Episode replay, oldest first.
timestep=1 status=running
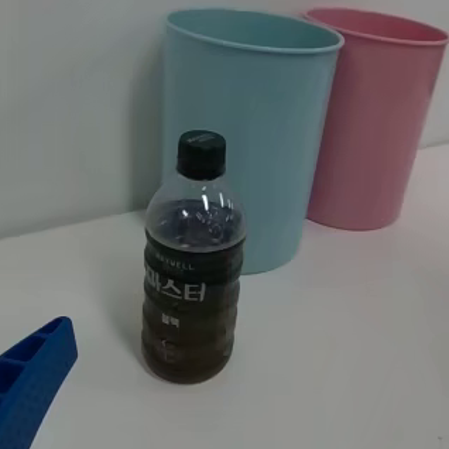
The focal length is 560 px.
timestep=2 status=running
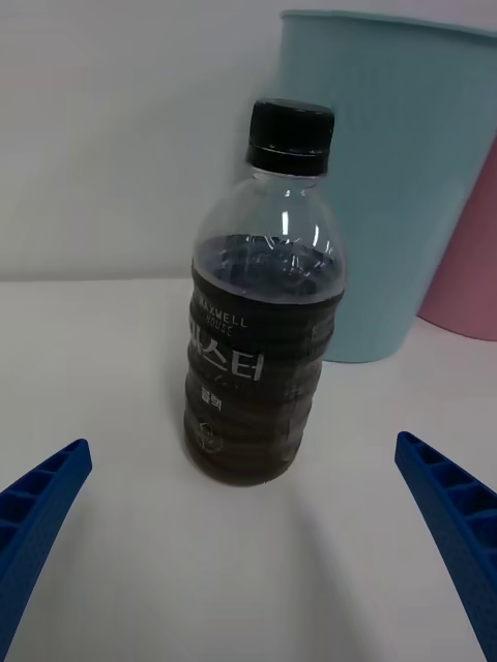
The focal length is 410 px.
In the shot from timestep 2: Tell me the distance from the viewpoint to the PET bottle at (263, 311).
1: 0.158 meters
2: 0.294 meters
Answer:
1
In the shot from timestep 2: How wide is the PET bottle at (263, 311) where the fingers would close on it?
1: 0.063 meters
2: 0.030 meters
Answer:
1
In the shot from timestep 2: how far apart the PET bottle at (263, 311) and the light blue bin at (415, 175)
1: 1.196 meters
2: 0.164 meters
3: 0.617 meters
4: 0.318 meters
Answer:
2
